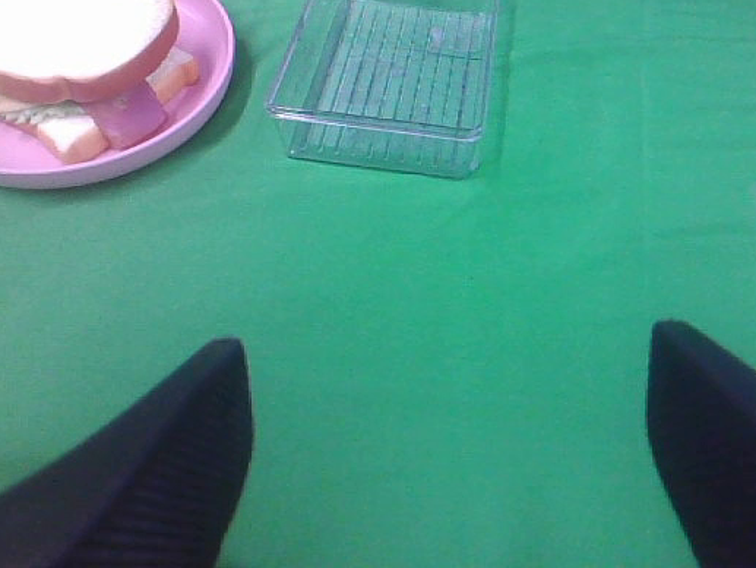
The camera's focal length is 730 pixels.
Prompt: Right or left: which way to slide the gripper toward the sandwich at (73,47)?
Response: Left, I think.

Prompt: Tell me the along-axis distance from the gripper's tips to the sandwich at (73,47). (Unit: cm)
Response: 35.0 centimetres more.

